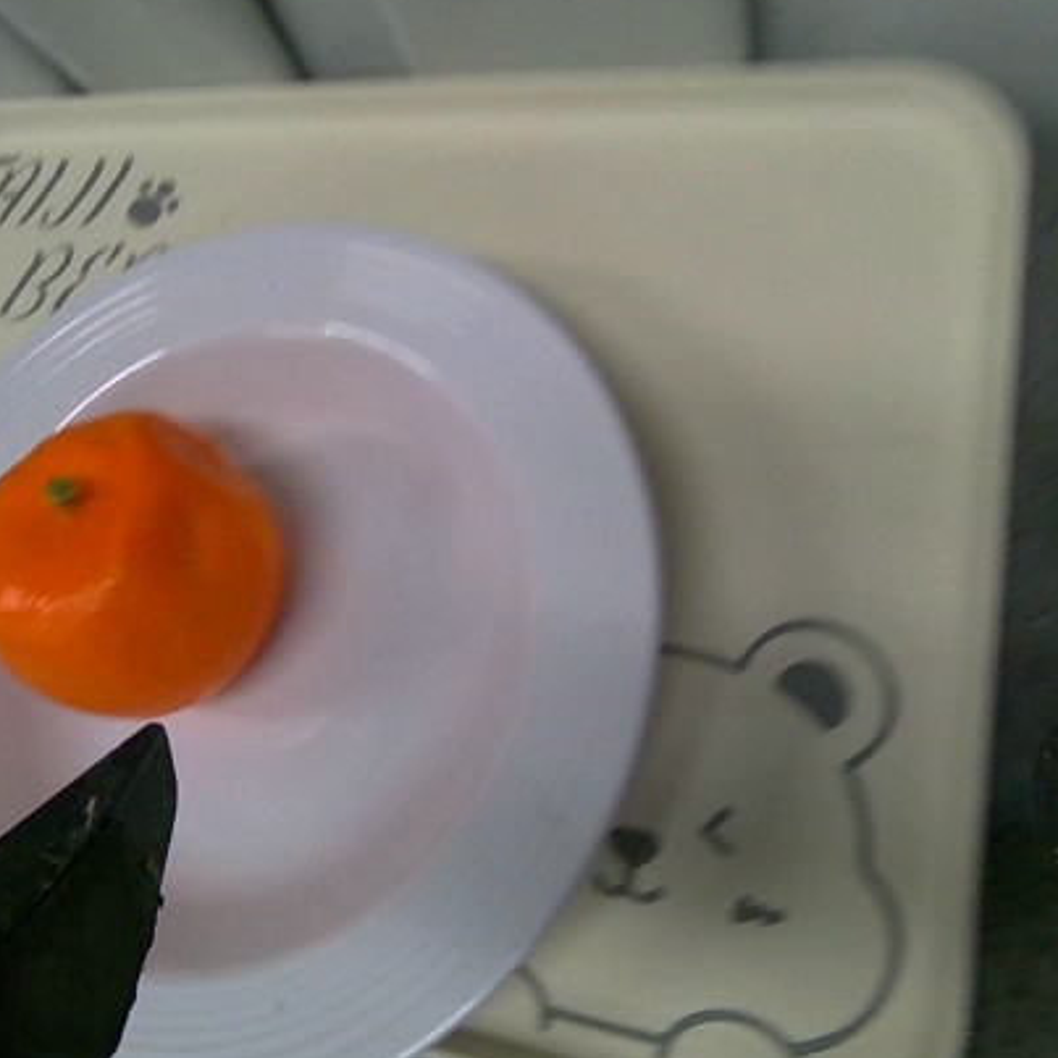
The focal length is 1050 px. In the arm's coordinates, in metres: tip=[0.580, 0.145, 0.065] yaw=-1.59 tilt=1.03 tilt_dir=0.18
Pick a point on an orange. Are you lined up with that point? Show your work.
Orange: at (122, 552)
Going straight down, the gripper lands at: (729, 922)
Error right in the image: about -0.121 m
Error up in the image: about 0.072 m
Image right, in the arm's axes = (cos(yaw), sin(yaw)) = (cos(-1.59), sin(-1.59)) = (-0.019, -1.000)
Image up, in the arm's axes = (-sin(yaw), cos(yaw)) = (1.000, -0.019)
Move = error right * image right + error up * image up = -0.121 * (-0.019, -1.000) + 0.072 * (1.000, -0.019) = (0.074, 0.120) m
Target = tip + move = (0.580, 0.145) + (0.074, 0.120) = (0.654, 0.265) m
Distance to move = sqrt(0.074^2 + 0.120^2) = 0.141 m
Lined up (within 0.02 m)? 0.141 >= 0.02, so no
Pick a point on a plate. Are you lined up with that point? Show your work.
Plate: at (402, 783)
Going straight down, the gripper lands at: (729, 922)
Error right in the image: about -0.077 m
Error up in the image: about 0.033 m
Image right, in the arm's axes = (cos(yaw), sin(yaw)) = (cos(-1.59), sin(-1.59)) = (-0.019, -1.000)
Image up, in the arm's axes = (-sin(yaw), cos(yaw)) = (1.000, -0.019)
Move = error right * image right + error up * image up = -0.077 * (-0.019, -1.000) + 0.033 * (1.000, -0.019) = (0.034, 0.076) m
Target = tip + move = (0.580, 0.145) + (0.034, 0.076) = (0.614, 0.221) m
Distance to move = sqrt(0.034^2 + 0.076^2) = 0.083 m
Lined up (within 0.02 m)? 0.083 >= 0.02, so no
